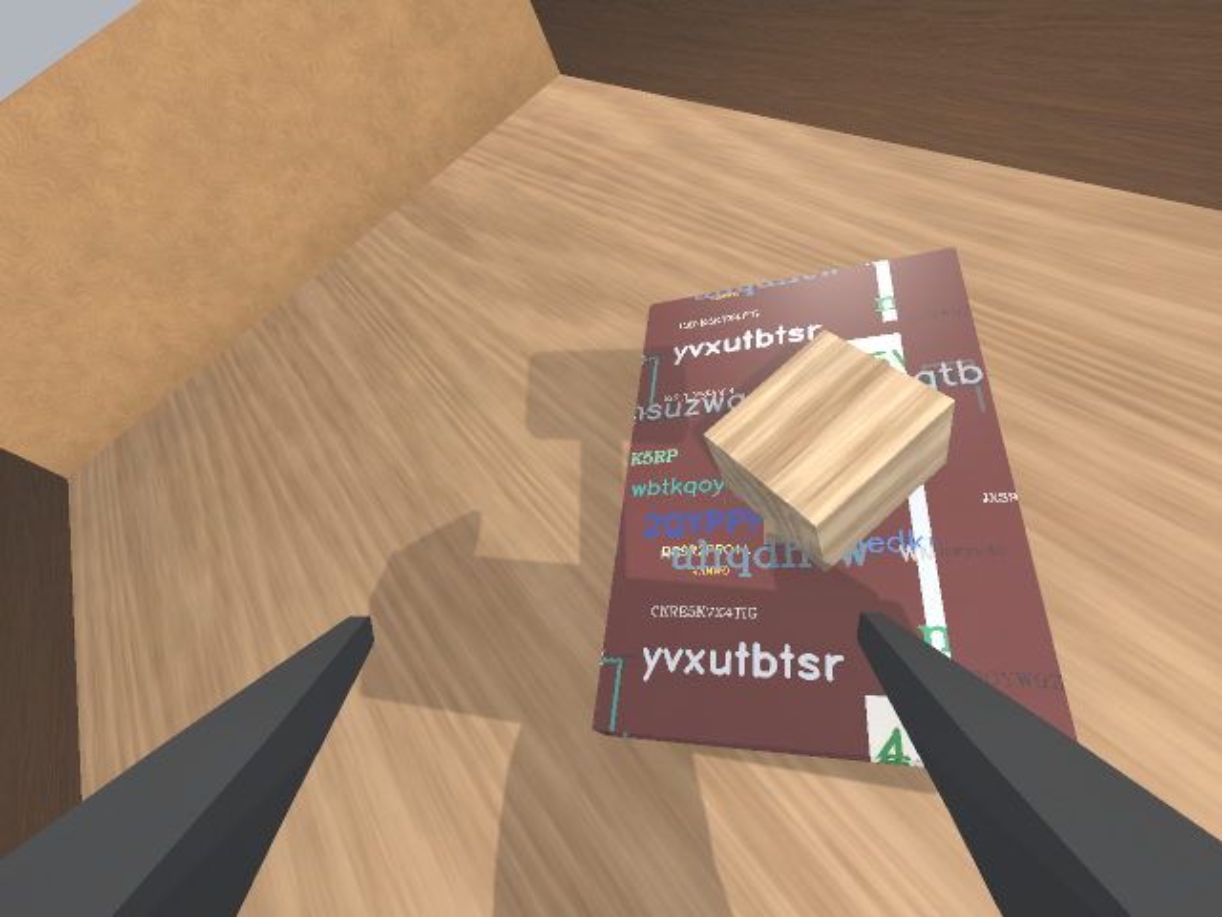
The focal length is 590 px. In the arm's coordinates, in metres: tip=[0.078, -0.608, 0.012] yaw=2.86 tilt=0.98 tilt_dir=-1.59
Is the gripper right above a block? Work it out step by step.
Block: pixel (831, 446)
Where the gripper would land if lowered vertically: (715, 713)
Gap right in the picture ~ 0.057 m
Gap up in the picture ~ 0.076 m
Picture right, in the arm's axes = (cos(yaw), sin(yaw)) = (cos(2.86), sin(2.86)) = (-0.961, 0.278)
Picture up, in the arm's axes = (-sin(yaw), cos(yaw)) = (-0.278, -0.961)
Move = gap right * picture right + gap up * picture up = 0.057 * (-0.961, 0.278) + 0.076 * (-0.278, -0.961) = (-0.076, -0.057) m
Target = tip + move = (0.078, -0.608) + (-0.076, -0.057) = (0.002, -0.665) m
Length of the move = sqrt((-0.076)**2 + (-0.057)**2) = 0.095 m
Lined up (within 0.02 m)? 0.095 >= 0.02, so no
